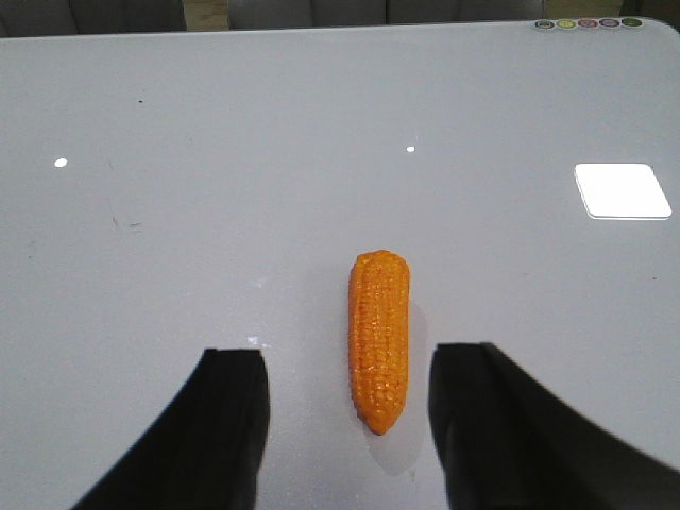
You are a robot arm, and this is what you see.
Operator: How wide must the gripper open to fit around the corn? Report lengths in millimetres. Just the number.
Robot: 40
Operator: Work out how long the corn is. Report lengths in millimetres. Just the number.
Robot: 130
